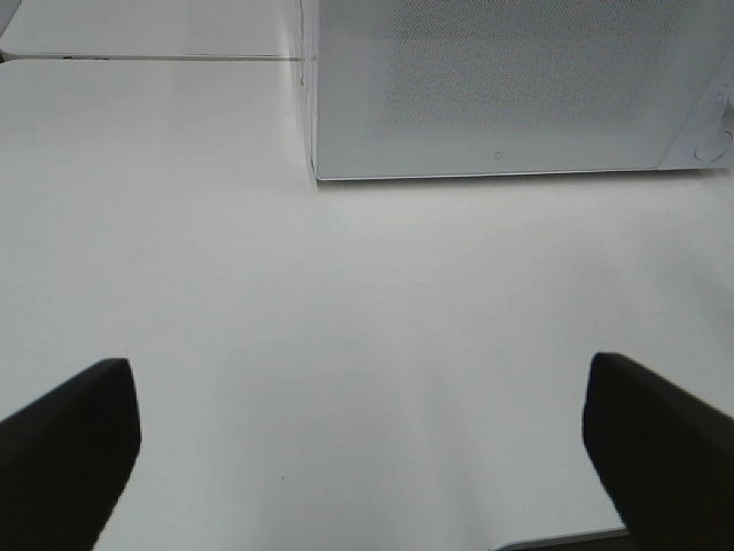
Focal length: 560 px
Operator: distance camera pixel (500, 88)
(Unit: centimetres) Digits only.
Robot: 47.8
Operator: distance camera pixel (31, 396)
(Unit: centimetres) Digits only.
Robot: 39.1
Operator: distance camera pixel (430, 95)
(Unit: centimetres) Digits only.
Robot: 47.3
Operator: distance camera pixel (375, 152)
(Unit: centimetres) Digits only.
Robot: 51.0
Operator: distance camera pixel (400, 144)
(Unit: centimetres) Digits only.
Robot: 50.8
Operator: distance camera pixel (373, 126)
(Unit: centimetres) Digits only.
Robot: 48.8
